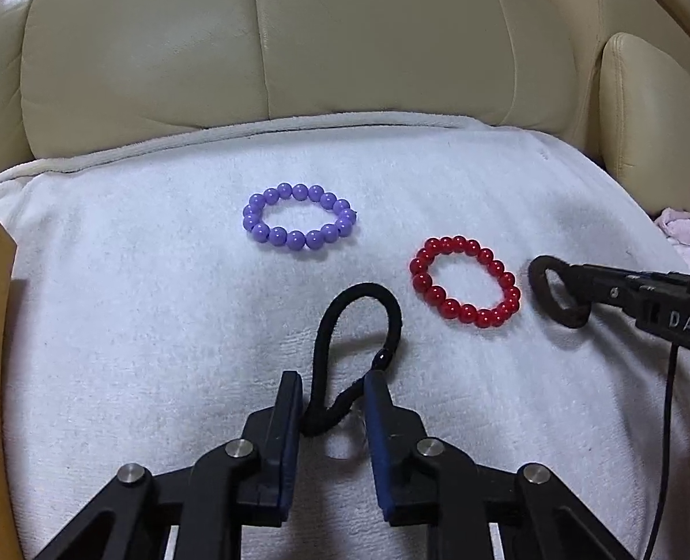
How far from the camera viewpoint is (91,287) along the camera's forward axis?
14.8 cm

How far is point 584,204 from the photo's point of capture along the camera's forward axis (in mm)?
256

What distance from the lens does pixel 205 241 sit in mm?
175

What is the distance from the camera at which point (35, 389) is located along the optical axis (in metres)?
0.109

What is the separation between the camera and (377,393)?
0.342 ft

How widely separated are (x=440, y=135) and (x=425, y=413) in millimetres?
248

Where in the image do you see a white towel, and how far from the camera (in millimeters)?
(155, 269), 160 millimeters

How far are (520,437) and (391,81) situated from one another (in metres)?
0.287

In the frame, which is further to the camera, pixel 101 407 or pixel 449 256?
pixel 449 256

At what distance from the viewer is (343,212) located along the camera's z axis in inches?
7.47

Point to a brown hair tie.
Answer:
(555,295)

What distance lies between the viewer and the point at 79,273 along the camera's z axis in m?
0.152

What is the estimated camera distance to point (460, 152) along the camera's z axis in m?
0.274

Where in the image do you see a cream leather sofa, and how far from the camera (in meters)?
(271,38), 0.227 meters

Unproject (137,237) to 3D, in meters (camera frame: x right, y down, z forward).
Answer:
(-0.116, -0.025, 0.173)

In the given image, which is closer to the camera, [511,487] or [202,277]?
[511,487]

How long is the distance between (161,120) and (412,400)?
26.6 cm

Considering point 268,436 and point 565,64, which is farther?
point 565,64

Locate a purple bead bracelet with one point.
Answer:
(299, 216)

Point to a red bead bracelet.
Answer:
(466, 282)

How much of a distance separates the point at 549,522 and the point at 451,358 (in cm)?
9.9

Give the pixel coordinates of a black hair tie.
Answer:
(357, 334)

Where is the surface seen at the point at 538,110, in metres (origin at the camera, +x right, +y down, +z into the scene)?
(0.244, -0.213, 0.359)
